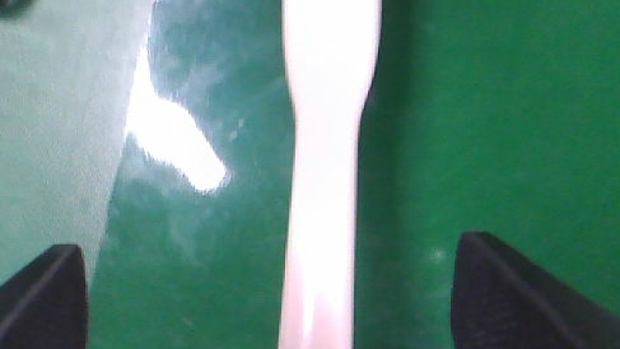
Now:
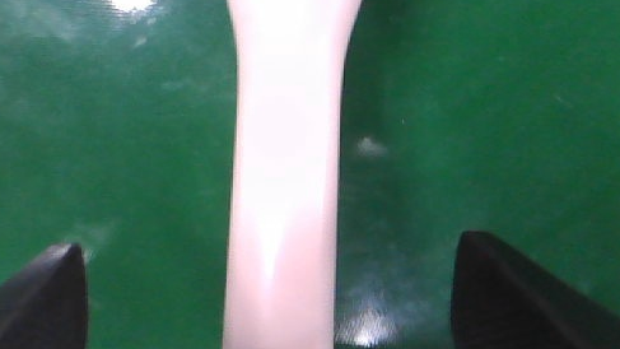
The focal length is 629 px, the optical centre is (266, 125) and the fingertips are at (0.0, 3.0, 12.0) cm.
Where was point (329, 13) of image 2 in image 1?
[348, 94]
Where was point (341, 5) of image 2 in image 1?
[358, 88]
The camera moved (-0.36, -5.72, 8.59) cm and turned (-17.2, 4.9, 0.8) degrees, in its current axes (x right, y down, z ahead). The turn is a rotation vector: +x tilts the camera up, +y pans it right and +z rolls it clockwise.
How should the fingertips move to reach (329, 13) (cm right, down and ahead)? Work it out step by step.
In image 1: (348, 94)
Lens distortion: small
With the camera's turn undone = (348, 94) rotated by (17.2, -4.9, -0.8) degrees = (295, -104)
Parallax in y = -104 - 13 = -117 px
Pixels from centre = -104 - 125 = -229 px
Depth = (focal length * move down - pixels from centre * move ahead) / parallax = (629 * (-5.72) - (-229) * 8.59) / (-117) = (-3597.88 - (-1967.11)) / (-117) = -1630.77 / (-117) = 13.9 cm
Right of the camera = (x - centre x) * depth / focal length = (329 - 266) * 13.9 / 629 = 1.4 cm
Down from the camera = (y - centre y) * depth / focal length = (13 - 125) * 13.9 / 629 = -2.5 cm
From the fingertips = (right, down, depth) - fingertips = (1.4, -2.5, 13.9) - (0.0, 3.0, 12.0) = (1.4, -5.5, 1.9) cm
If I closed now, would that point be between the fingertips? no
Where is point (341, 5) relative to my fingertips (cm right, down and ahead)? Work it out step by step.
In image 1: (358, 88)
Lens distortion: small
With the camera's turn undone = (358, 88) rotated by (17.2, -4.9, -0.8) degrees = (306, -111)
Parallax in y = -111 - 5 = -116 px
Pixels from centre = -111 - 125 = -236 px
Depth = (focal length * move down - pixels from centre * move ahead) / parallax = (629 * (-5.72) - (-236) * 8.59) / (-116) = (-3597.88 - (-2027.24)) / (-116) = -1570.64 / (-116) = 13.5 cm
Right of the camera = (x - centre x) * depth / focal length = (341 - 266) * 13.5 / 629 = 1.6 cm
Down from the camera = (y - centre y) * depth / focal length = (5 - 125) * 13.5 / 629 = -2.6 cm
From the fingertips = (right, down, depth) - fingertips = (1.6, -2.6, 13.5) - (0.0, 3.0, 12.0) = (1.6, -5.6, 1.5) cm
If I closed now, would that point be between the fingertips? no
